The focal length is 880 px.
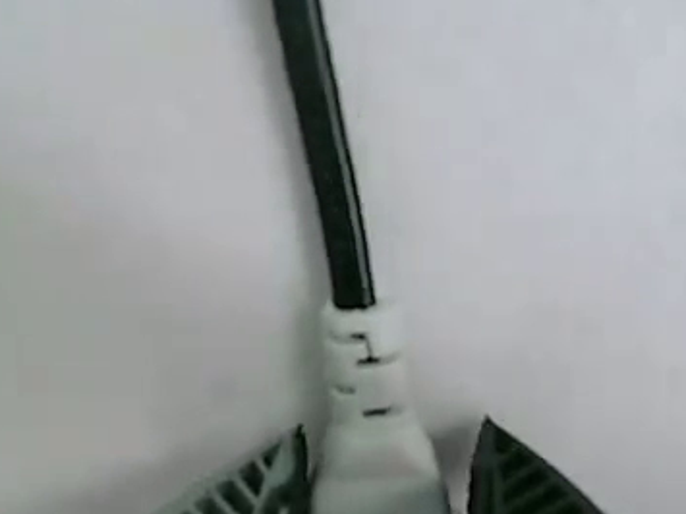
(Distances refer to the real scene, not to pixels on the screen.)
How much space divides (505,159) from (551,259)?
0.017 metres

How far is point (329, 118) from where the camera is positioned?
0.111 meters

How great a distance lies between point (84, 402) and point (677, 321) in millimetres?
89

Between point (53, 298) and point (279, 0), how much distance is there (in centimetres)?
5.2

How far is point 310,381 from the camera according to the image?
0.133m

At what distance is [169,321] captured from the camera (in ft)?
0.412

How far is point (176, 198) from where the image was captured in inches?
4.66

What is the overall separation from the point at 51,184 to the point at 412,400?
6.0cm

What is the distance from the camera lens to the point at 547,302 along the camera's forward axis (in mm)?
128

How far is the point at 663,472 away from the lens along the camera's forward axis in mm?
145

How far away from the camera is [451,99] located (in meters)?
0.113

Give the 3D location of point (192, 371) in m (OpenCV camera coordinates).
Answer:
(-0.022, 0.017, 0.130)

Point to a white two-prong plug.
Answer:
(385, 511)

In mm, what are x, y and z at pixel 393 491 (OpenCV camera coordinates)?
(7, 33, 120)

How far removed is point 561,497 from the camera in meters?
0.108
